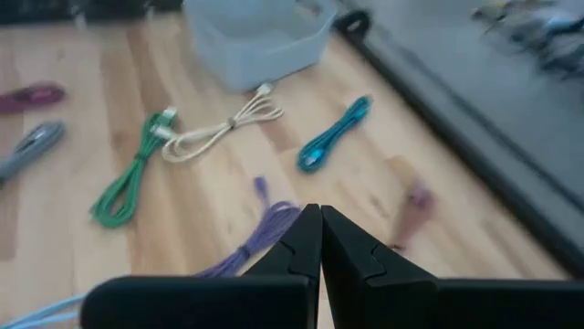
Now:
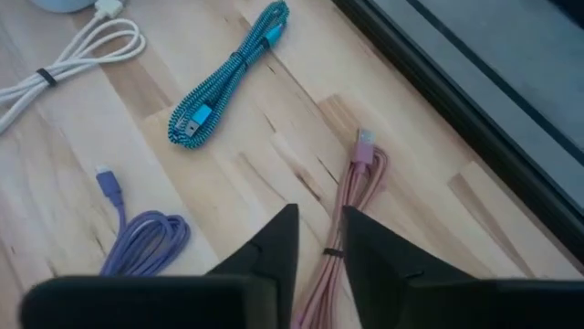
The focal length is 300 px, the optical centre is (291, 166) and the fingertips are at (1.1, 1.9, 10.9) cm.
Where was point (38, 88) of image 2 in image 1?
[226, 129]
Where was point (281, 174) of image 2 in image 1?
[362, 197]
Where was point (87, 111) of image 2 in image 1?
[249, 144]
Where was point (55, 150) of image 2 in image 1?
[231, 162]
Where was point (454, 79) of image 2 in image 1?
[486, 151]
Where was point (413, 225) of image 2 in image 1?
[451, 243]
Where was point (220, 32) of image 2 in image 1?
[326, 110]
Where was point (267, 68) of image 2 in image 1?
[356, 133]
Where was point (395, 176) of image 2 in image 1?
[439, 213]
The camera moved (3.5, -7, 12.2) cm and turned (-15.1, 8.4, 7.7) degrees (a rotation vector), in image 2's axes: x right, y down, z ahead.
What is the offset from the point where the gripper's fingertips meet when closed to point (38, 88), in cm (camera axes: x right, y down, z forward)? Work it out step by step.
Match in image 1: (226, 129)
Lens distortion: small
Corrected for the turn = (226, 129) rotated by (15.1, -8.4, -7.7) degrees = (161, 54)
Parallax in x = 161 - 38 = 123 px
Pixels from centre = 161 - 291 = -130 px
Depth = (focal length * move right - pixels from centre * move ahead) / parallax = (300 * 3.5 - (-130) * 12.2) / 123 = (1050 - (-1586)) / 123 = 2636 / 123 = 21.4 cm
Right of the camera ~ -18.2 cm
Down from the camera ~ -5.7 cm
From the fingertips = (right, down, depth) - fingertips = (-18.2, -5.7, 21.4) - (1.1, 1.9, 10.9) = (-19.3, -7.6, 10.5) cm
Would the fingertips close on that exact spot? no
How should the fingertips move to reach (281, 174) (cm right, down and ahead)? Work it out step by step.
Match in image 1: (362, 197)
Lens distortion: small
Corrected for the turn = (362, 197) rotated by (15.1, -8.4, -7.7) degrees = (315, 111)
Parallax in y = 111 - 174 = -63 px
Pixels from centre = 111 - 166 = -55 px
Depth = (focal length * move down - pixels from centre * move ahead) / parallax = (300 * (-7) - (-55) * 12.2) / (-63) = (-2100 - (-671)) / (-63) = -1429 / (-63) = 22.7 cm
Right of the camera = (x - centre x) * depth / focal length = (281 - 291) * 22.7 / 300 = -0.8 cm
Down from the camera = (y - centre y) * depth / focal length = (174 - 166) * 22.7 / 300 = 0.6 cm
From the fingertips = (right, down, depth) - fingertips = (-0.8, 0.6, 22.7) - (1.1, 1.9, 10.9) = (-1.9, -1.3, 11.8) cm
Would the fingertips close on that exact spot? no
